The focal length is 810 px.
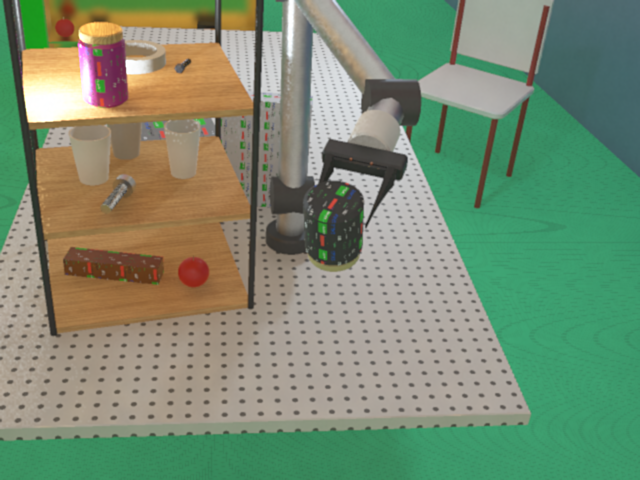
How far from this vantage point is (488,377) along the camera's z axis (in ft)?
4.697

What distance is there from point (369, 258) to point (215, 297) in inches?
14.13

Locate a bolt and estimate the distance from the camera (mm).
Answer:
[119,191], 1413 mm

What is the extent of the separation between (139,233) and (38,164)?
27.4 cm

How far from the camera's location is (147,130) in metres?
2.089

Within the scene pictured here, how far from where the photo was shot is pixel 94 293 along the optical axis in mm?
1533

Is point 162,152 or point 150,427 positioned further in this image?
point 162,152

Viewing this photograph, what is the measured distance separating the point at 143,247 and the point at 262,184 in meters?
0.320

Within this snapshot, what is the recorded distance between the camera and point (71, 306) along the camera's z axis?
4.908 ft

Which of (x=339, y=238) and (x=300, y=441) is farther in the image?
(x=300, y=441)

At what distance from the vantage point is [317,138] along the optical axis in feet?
7.202

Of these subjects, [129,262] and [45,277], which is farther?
[129,262]

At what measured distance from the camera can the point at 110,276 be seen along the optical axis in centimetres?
156.8

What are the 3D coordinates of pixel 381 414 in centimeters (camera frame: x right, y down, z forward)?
(10.2, 28.9, 133.6)

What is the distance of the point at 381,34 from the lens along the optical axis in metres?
5.481

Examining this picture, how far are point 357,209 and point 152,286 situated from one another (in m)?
0.593

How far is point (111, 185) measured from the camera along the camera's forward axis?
1.480 meters

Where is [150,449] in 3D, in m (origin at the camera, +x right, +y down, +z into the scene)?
(-0.481, 0.595, 2.288)
